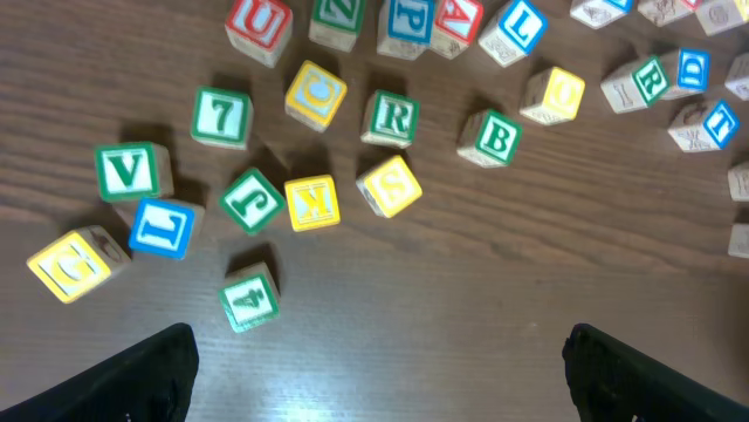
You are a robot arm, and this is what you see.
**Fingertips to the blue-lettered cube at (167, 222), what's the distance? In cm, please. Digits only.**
17.5

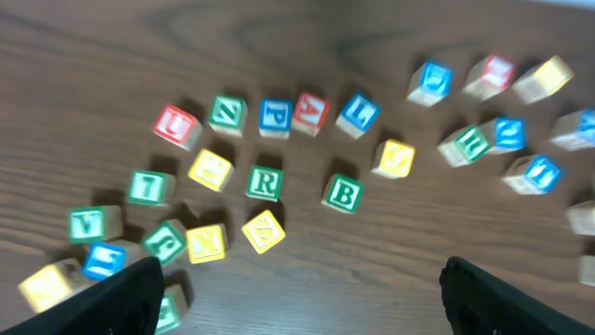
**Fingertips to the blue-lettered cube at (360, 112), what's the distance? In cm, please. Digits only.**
22.8

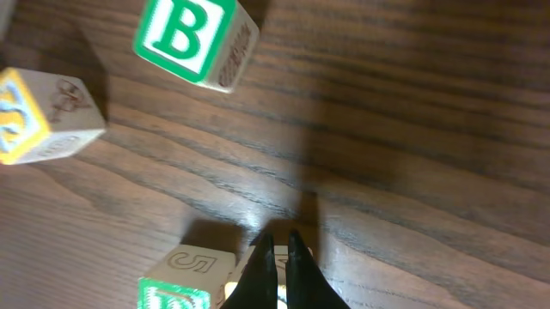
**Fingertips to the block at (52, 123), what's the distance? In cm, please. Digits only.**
10.1

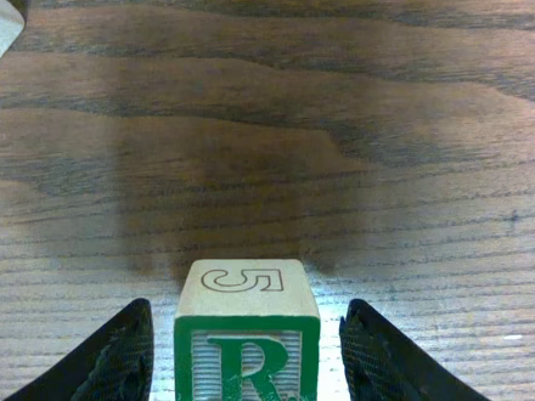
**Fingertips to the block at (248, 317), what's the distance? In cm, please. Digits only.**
2.1

